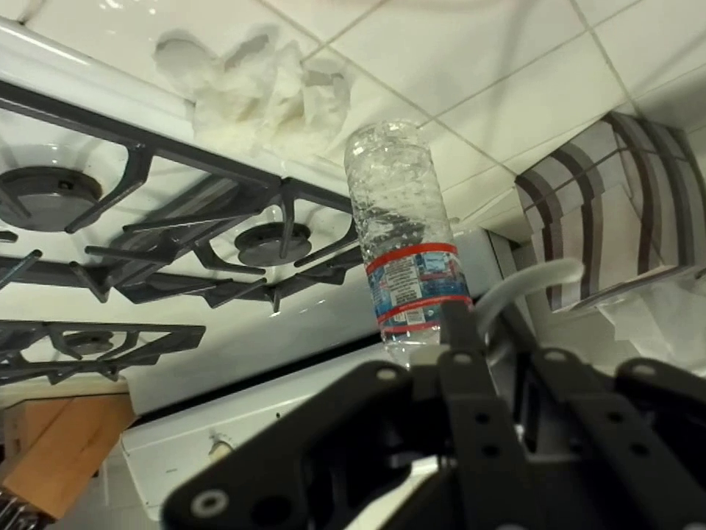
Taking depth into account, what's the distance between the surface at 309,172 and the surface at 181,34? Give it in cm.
~17.5 cm
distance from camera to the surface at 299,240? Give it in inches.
That's 22.2 in.
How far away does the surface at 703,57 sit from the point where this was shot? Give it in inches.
Roughly 14.5 in from the viewpoint.
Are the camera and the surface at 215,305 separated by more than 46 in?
No
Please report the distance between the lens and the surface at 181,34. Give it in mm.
The depth is 271 mm.
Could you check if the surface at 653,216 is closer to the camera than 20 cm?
No
